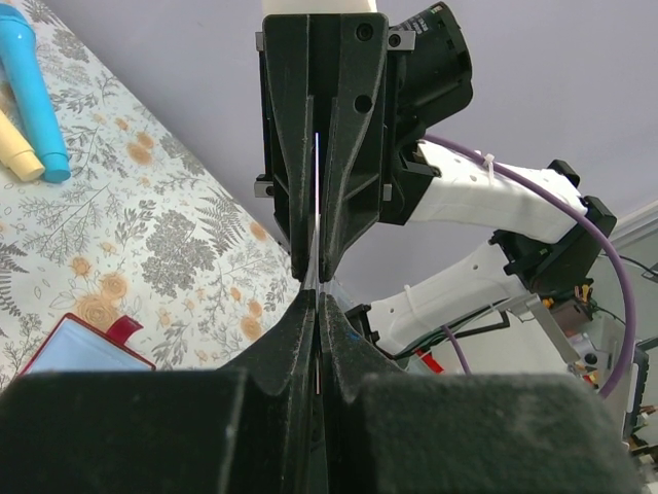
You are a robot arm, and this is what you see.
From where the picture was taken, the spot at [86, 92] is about 57.2 centimetres away.
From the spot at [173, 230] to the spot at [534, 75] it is 59.4 centimetres.
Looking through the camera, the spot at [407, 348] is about 54.5 centimetres away.
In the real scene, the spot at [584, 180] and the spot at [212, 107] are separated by 66.3 centimetres, point to point.
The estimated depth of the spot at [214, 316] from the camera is 53.4 centimetres.
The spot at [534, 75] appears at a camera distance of 62.1 centimetres.
